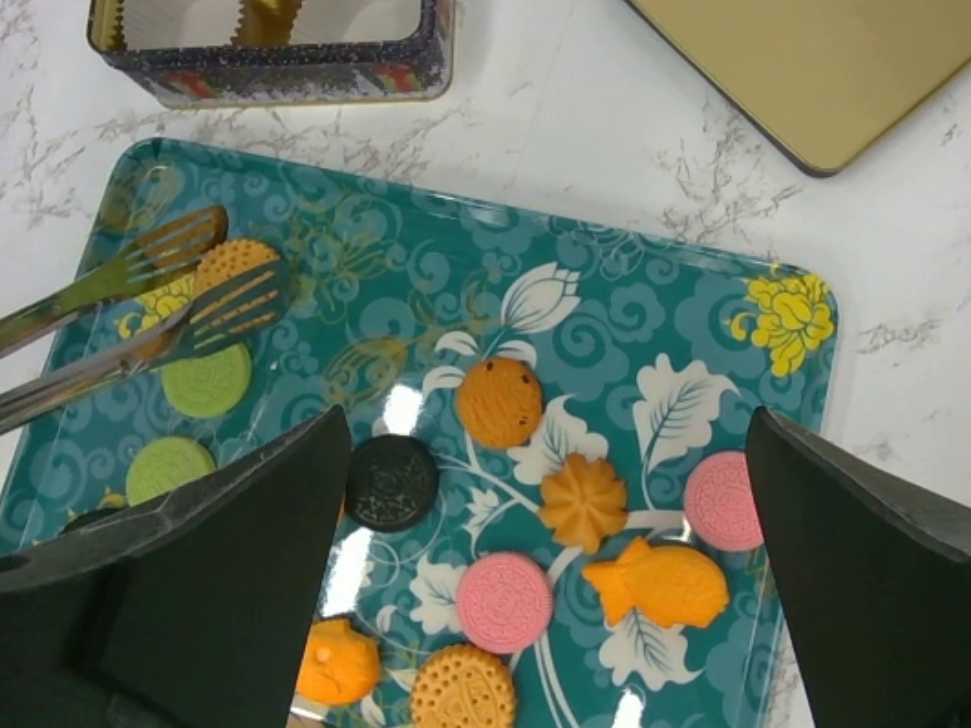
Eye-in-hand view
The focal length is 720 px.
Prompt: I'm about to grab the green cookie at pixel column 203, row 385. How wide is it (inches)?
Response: 1.2 inches.

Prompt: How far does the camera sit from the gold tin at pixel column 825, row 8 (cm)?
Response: 36.9 centimeters.

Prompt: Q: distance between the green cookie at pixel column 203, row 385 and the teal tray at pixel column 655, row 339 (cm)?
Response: 22.5 centimeters.

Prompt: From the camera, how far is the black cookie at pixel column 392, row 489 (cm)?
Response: 33.1 centimeters.

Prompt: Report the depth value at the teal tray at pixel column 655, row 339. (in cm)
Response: 34.6 centimeters.

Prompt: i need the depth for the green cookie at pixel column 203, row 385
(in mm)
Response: 354 millimeters.

